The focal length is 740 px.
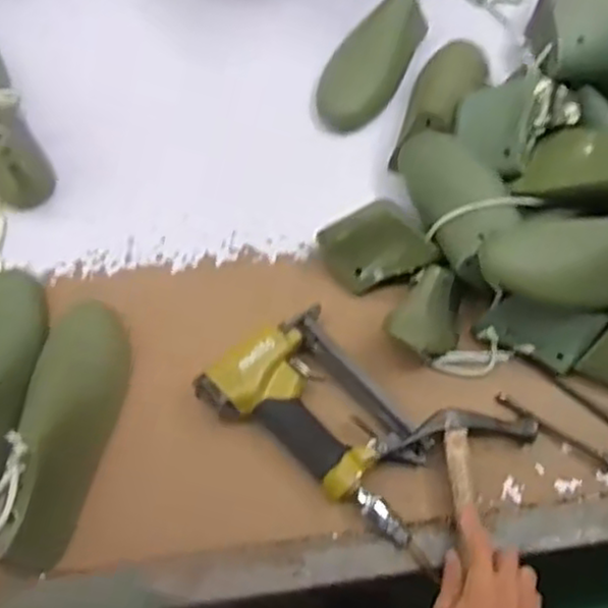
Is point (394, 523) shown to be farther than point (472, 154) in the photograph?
No

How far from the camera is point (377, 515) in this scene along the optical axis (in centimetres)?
63.6

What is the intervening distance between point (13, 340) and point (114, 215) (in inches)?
6.68

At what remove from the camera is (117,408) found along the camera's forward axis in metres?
0.684

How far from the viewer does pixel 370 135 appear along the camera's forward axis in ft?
2.648

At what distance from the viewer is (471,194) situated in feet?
2.472

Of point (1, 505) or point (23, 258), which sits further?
point (23, 258)

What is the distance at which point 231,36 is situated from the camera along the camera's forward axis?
2.866ft

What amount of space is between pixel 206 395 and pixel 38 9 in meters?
0.521

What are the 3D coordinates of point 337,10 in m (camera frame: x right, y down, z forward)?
(0.040, -0.346, 0.887)

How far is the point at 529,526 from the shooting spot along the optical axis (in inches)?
25.94

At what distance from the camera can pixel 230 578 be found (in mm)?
645

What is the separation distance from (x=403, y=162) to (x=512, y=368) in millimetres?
240

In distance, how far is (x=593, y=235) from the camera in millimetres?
653

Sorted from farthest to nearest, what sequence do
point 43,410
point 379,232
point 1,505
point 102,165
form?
1. point 102,165
2. point 379,232
3. point 43,410
4. point 1,505

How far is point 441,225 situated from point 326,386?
0.620ft

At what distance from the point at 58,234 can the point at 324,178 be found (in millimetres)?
280

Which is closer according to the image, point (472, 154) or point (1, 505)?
point (1, 505)

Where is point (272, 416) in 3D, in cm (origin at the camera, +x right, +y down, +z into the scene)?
(-2.9, 10.3, 68.4)

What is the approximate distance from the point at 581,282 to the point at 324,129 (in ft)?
1.060

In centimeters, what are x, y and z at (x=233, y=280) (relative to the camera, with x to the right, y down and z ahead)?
(-7.1, -2.3, 75.3)

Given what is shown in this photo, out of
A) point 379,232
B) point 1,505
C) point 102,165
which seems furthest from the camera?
point 102,165

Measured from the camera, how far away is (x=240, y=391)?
66.8cm
